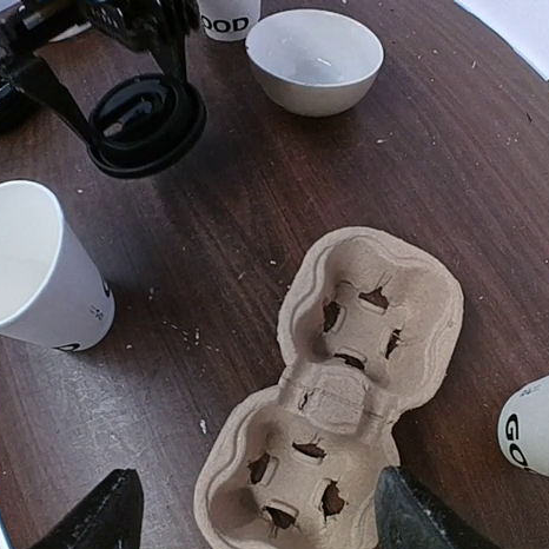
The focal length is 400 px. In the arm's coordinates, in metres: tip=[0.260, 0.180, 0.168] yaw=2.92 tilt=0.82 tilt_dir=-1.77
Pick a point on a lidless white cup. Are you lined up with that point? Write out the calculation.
Lidless white cup: at (19, 277)
Where the gripper would land if lowered straight down: (265, 464)
Offset right in the image ≈ -0.144 m
Offset up in the image ≈ 0.102 m
Image right, in the arm's axes = (cos(yaw), sin(yaw)) = (cos(2.92), sin(2.92)) = (-0.976, 0.220)
Image up, in the arm's axes = (-sin(yaw), cos(yaw)) = (-0.220, -0.976)
Move = offset right × image right + offset up × image up = -0.144 × (-0.976, 0.220) + 0.102 × (-0.220, -0.976) = (0.118, -0.131) m
New position = tip + move = (0.260, 0.180) + (0.118, -0.131) = (0.378, 0.049) m
Length of the move = √(0.118² + (-0.131)²) = 0.176 m
Lined up (within 0.02 m)? 0.176 ≥ 0.02, so no
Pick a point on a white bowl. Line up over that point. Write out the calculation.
White bowl: at (315, 59)
Where the gripper would land if lowered straight down: (265, 464)
Offset right in the image ≈ 0.060 m
Offset up in the image ≈ 0.340 m
Image right, in the arm's axes = (cos(yaw), sin(yaw)) = (cos(2.92), sin(2.92)) = (-0.976, 0.220)
Image up, in the arm's axes = (-sin(yaw), cos(yaw)) = (-0.220, -0.976)
Move = offset right × image right + offset up × image up = 0.060 × (-0.976, 0.220) + 0.340 × (-0.220, -0.976) = (-0.133, -0.319) m
New position = tip + move = (0.260, 0.180) + (-0.133, -0.319) = (0.127, -0.139) m
Length of the move = √((-0.133)² + (-0.319)²) = 0.346 m
Lined up before moving (within 0.02 m)? 0.346 ≥ 0.02, so no
